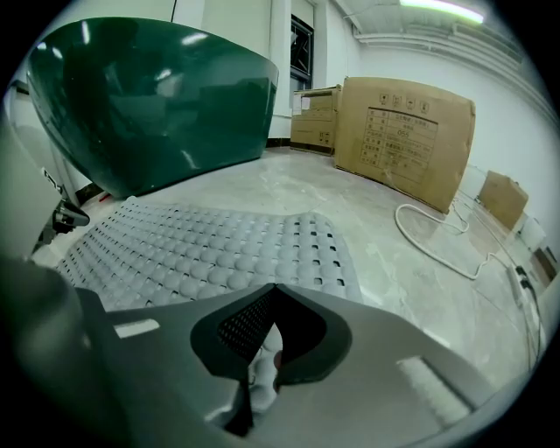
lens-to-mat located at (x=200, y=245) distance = 19.2 centimeters
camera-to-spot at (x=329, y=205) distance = 30.8 centimeters
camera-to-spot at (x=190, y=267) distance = 15.8 centimeters
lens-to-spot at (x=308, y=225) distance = 23.0 centimeters
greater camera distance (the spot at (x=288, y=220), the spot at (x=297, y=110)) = the spot at (x=297, y=110)
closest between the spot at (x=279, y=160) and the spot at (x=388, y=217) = the spot at (x=388, y=217)
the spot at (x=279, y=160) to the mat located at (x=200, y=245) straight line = 64.9 centimeters
